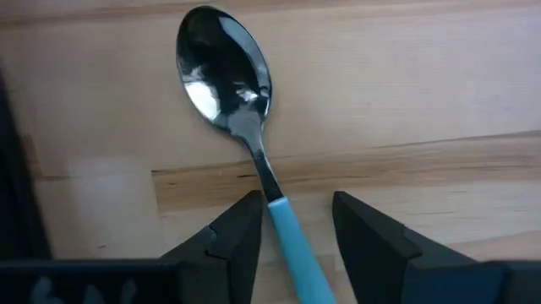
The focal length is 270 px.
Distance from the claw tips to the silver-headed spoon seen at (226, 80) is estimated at 2 in.
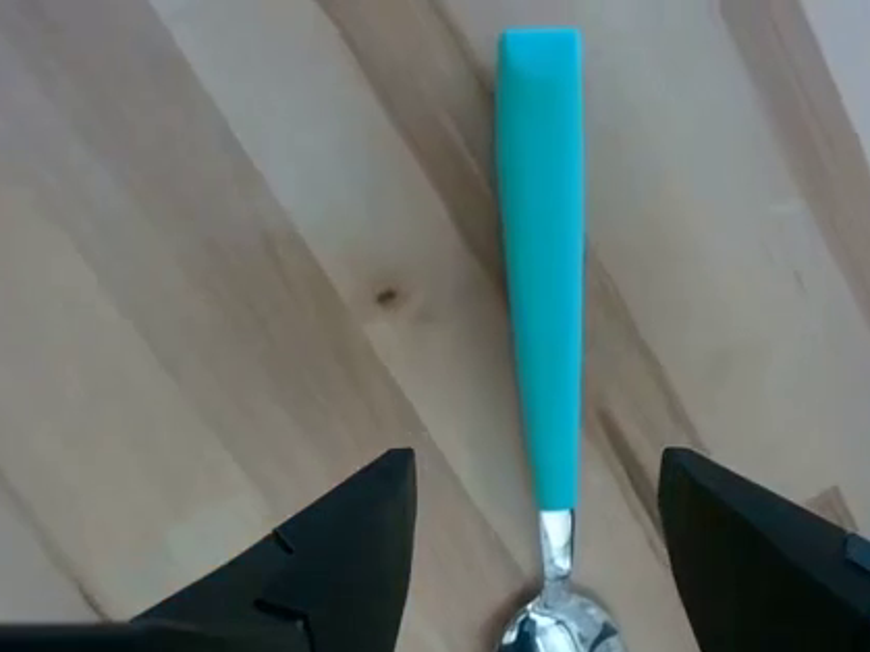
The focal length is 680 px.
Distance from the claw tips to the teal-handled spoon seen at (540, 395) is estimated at 2 in.
